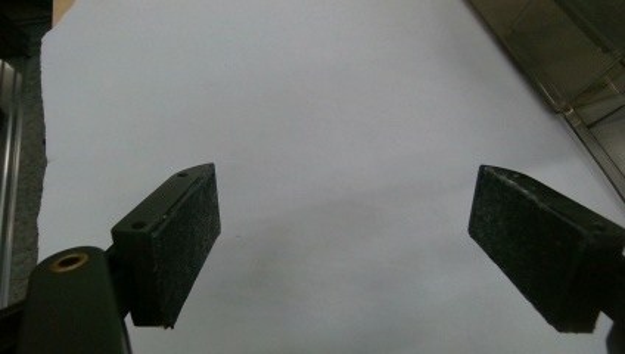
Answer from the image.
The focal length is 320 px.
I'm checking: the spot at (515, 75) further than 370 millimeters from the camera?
Nope
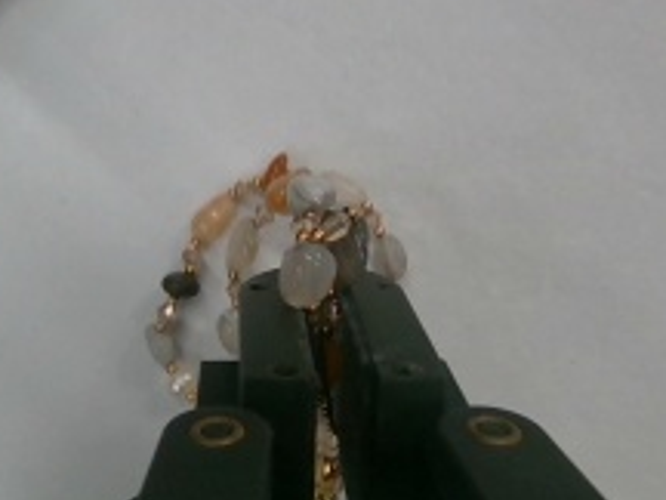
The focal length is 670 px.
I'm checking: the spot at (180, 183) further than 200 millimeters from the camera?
Nope
